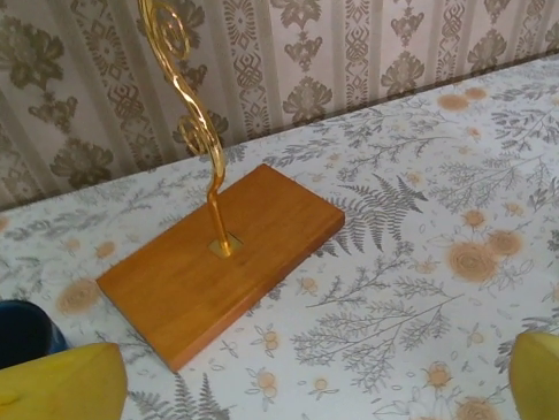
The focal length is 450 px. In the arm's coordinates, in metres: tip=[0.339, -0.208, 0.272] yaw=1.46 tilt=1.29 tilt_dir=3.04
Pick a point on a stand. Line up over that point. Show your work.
Stand: pixel (215, 162)
Going straight down, the gripper lands: below the image
Gap right in the image ≈ -0.075 m
Gap up in the image ≈ 0.213 m
Image right, in the arm's axes = (cos(yaw), sin(yaw)) = (cos(1.46), sin(1.46)) = (0.111, 0.994)
Image up, in the arm's axes = (-sin(yaw), cos(yaw)) = (-0.994, 0.111)
Move = gap right × image right + gap up × image up = -0.075 × (0.111, 0.994) + 0.213 × (-0.994, 0.111) = (-0.220, -0.051) m
Target = tip + move = (0.339, -0.208) + (-0.220, -0.051) = (0.119, -0.259) m
Distance to move = √((-0.220)² + (-0.051)²) = 0.226 m
Already lined up (within 0.02 m)? 0.226 ≥ 0.02, so no
